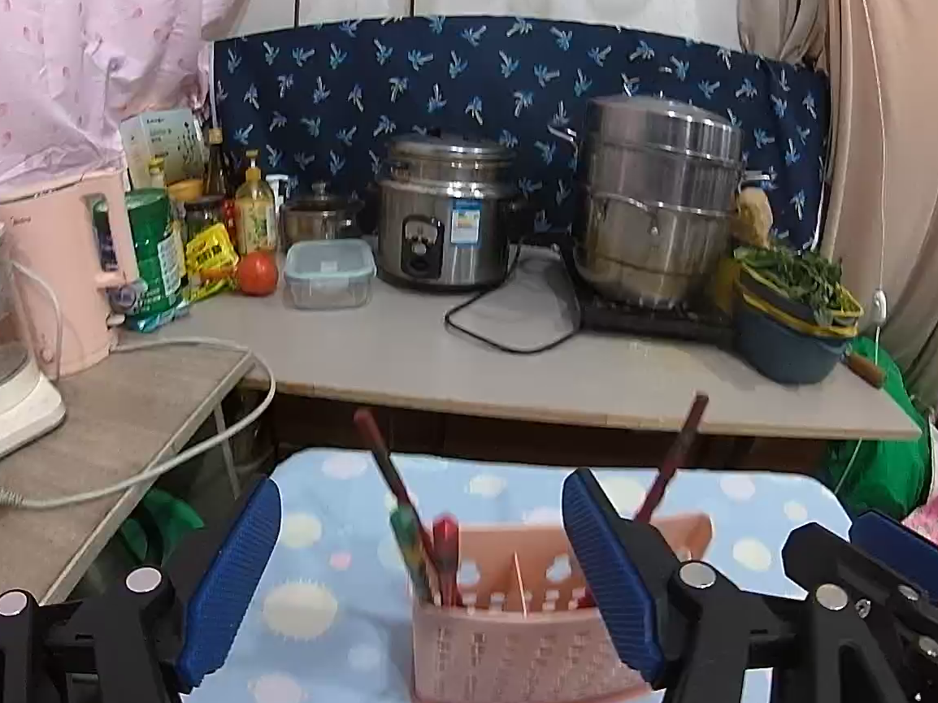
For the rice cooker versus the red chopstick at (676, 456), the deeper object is the rice cooker.
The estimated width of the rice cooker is 0.228 m.
